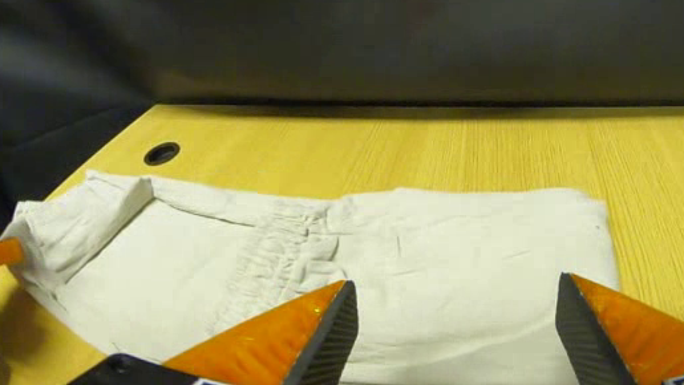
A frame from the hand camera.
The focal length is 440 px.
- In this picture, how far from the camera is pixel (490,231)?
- 31.7 centimeters
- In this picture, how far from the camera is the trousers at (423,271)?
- 30.6 centimeters
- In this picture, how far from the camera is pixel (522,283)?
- 27.1 centimeters
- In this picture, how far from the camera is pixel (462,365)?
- 23.7 centimeters
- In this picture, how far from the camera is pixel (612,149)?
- 40.3 centimeters
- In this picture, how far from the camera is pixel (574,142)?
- 43.0 centimeters
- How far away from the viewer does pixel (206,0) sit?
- 47.9 centimeters
